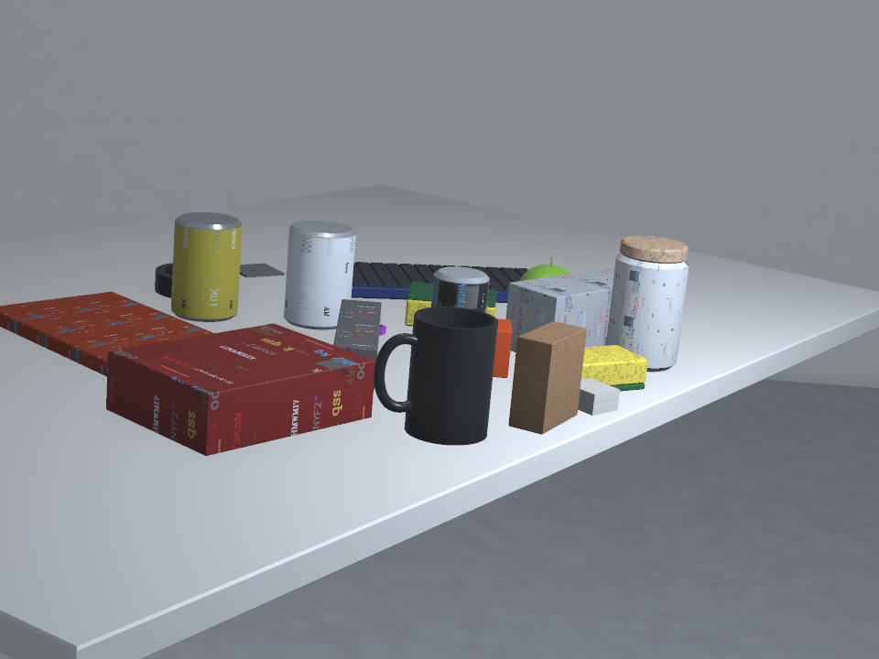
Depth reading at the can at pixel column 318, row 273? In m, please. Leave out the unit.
1.79
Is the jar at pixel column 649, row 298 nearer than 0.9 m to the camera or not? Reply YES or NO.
NO
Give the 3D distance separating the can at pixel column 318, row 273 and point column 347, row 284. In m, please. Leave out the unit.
0.04
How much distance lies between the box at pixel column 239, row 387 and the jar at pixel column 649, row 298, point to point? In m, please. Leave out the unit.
0.52
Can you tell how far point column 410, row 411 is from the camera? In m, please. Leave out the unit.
1.48
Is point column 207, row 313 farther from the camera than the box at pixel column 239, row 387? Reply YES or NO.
YES
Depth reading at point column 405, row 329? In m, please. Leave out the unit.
1.84
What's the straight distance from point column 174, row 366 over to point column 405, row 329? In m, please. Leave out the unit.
0.45
